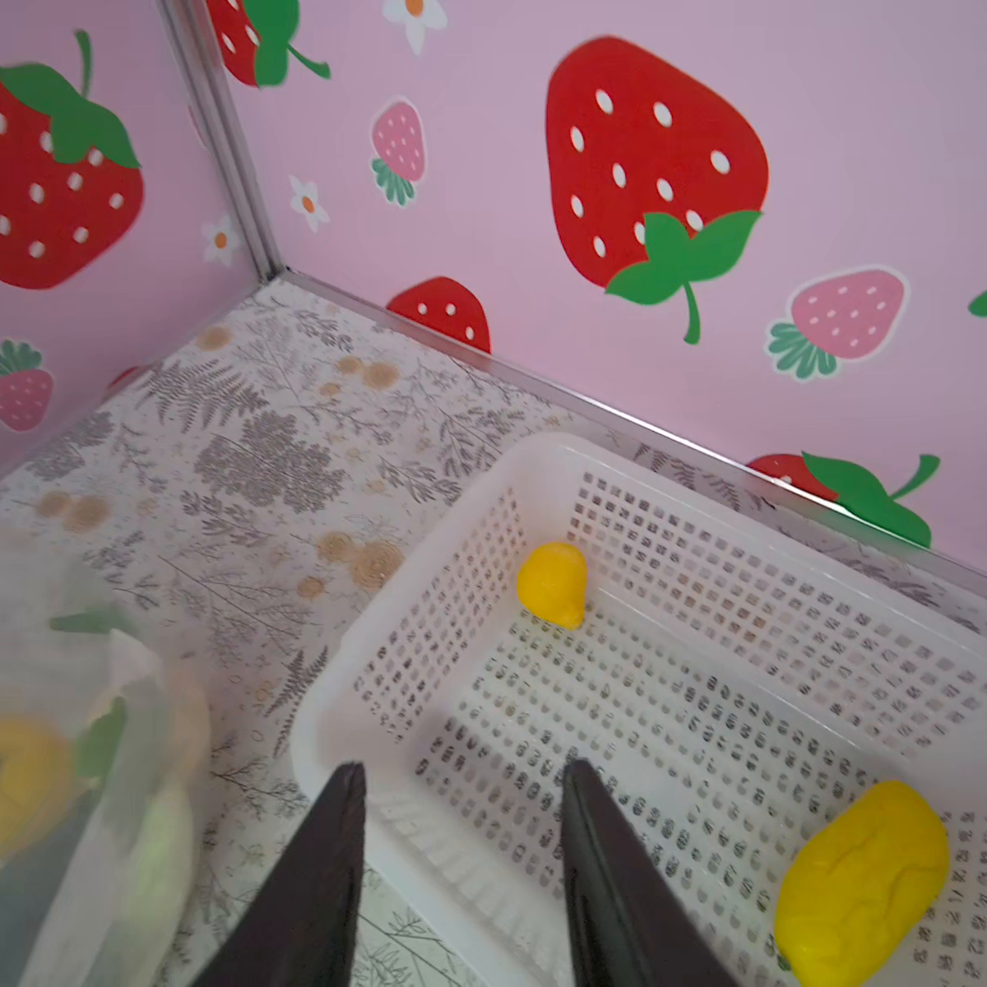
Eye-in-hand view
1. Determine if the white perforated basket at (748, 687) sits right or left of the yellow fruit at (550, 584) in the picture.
Right.
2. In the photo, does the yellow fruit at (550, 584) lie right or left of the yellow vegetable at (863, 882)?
Left.
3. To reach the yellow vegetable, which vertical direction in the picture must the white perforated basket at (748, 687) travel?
Down.
